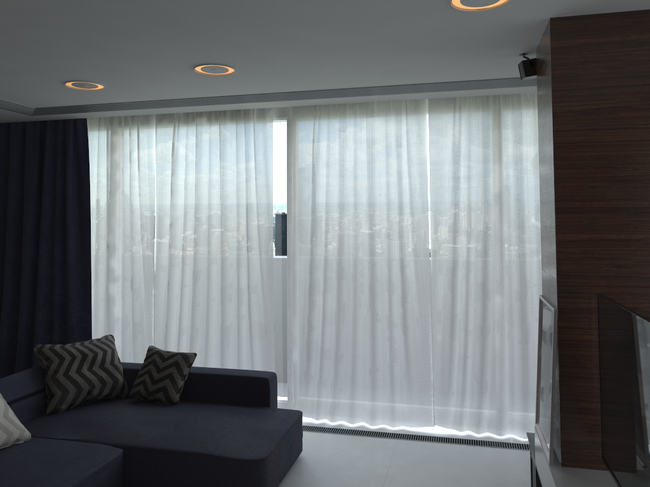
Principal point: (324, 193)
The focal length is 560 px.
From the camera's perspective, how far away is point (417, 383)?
433cm

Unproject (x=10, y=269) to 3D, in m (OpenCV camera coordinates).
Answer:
(-2.91, 0.70, 5.19)

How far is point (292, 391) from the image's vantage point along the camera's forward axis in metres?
4.68

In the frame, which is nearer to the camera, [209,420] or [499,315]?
[209,420]

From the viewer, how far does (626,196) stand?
250 cm

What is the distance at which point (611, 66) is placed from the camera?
2540mm

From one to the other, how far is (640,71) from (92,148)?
4423 millimetres

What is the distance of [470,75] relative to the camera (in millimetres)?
3656

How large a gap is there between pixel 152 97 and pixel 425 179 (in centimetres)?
218

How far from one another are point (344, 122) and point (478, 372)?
86.0 inches

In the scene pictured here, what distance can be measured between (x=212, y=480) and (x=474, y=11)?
2836 mm

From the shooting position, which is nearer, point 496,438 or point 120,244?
point 496,438

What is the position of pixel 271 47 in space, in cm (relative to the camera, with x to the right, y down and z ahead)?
(-29, -79, 304)

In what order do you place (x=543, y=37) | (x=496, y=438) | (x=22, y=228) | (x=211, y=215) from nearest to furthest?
(x=543, y=37), (x=496, y=438), (x=211, y=215), (x=22, y=228)

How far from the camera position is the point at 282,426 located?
358 cm

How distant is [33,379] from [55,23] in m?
2.51

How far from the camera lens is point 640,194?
2.49 metres

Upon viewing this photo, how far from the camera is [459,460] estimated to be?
377 centimetres

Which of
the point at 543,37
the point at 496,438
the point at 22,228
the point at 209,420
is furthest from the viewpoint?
the point at 22,228

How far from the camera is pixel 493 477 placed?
3502mm

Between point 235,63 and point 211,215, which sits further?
point 211,215

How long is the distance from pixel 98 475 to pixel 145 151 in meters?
2.81

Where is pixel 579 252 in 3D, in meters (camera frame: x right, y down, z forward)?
(1.15, 0.27, 2.54)
